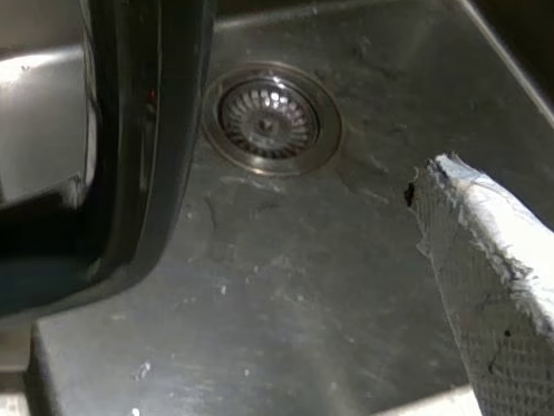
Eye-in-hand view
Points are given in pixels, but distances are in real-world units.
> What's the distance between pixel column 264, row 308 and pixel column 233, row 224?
Taking depth into account, pixel column 264, row 308 and pixel column 233, row 224 are 71 mm apart.
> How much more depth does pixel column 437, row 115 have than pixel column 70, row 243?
Behind pixel column 70, row 243, at a greater camera distance, sits pixel column 437, row 115, by 533 mm.
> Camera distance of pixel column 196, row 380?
Seen from the camera, pixel column 196, row 380 lies at a depth of 494 mm.
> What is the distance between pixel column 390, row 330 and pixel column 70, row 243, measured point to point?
distance from pixel column 390, row 330 to pixel column 70, row 243 is roughly 437 mm
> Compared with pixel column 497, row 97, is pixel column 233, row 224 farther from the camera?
No
